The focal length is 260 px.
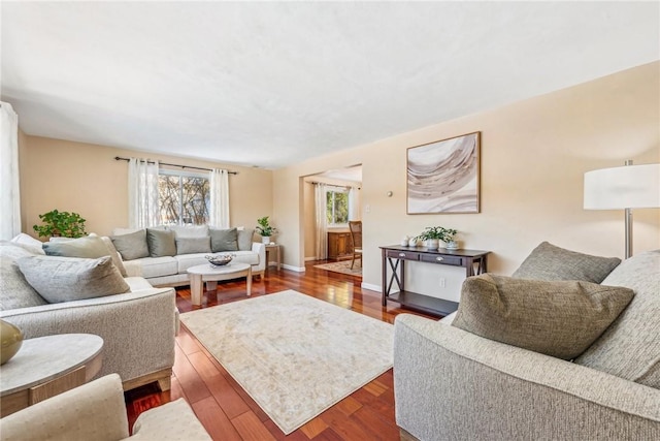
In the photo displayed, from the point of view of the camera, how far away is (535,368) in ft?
2.57

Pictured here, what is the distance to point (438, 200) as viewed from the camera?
328 cm

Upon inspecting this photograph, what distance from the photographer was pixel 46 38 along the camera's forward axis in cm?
169

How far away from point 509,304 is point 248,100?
265 centimetres

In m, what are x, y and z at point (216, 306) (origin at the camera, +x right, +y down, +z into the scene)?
(-1.40, 1.06, 3.26)

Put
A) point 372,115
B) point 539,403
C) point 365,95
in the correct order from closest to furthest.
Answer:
1. point 539,403
2. point 365,95
3. point 372,115

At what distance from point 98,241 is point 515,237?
420cm

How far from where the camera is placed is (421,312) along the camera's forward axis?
10.1 ft

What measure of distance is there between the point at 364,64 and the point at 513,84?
1.38 metres

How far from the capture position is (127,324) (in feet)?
4.96

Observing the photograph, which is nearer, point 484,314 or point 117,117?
point 484,314

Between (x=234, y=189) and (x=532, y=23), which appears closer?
(x=532, y=23)

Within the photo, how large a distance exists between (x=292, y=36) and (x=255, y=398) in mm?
2266

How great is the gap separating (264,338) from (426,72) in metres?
2.63

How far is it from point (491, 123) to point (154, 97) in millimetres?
3425

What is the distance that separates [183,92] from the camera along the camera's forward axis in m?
2.41

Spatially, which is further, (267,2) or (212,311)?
(212,311)

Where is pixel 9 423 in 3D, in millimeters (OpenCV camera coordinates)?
(-771, 489, 637)

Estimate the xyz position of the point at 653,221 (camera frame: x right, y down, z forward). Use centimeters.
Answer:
(253, 1, 207)

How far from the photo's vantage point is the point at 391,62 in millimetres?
1977

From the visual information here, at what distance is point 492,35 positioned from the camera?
5.56ft

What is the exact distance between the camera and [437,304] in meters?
3.05

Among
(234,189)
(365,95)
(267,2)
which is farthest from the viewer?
(234,189)
